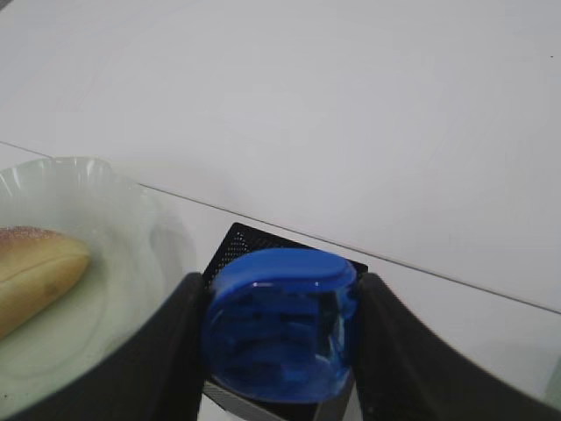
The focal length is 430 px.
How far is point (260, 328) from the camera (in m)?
0.103
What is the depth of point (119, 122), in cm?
45.5
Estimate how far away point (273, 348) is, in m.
0.105
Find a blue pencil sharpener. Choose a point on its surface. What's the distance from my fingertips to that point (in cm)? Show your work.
Where the fingertips would meet: at (278, 283), depth ≈ 12.1 cm
Blue pencil sharpener: at (279, 329), depth ≈ 10.3 cm
Ahead = object depth - fingertip depth = 10.3 - 12.1 = -1.8 cm
Right of the fingertips ≈ 0.0 cm
Down from the fingertips ≈ 0.7 cm
Distance = sqrt(ahead^2 + right^2 + down^2) = sqrt((-1.8)^2 + 0.0^2 + 0.7^2) = 1.9 cm
